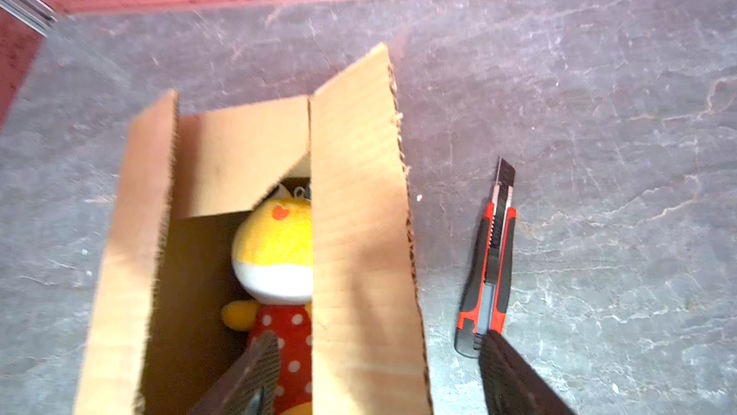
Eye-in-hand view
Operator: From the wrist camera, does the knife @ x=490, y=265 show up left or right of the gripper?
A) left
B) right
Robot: B
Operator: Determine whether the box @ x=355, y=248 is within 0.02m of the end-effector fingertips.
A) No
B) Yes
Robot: A
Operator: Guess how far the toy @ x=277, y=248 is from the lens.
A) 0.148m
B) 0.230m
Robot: B
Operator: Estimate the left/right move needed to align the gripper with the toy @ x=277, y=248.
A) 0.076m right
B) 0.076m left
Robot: B
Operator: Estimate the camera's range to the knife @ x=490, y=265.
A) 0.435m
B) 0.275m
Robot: B
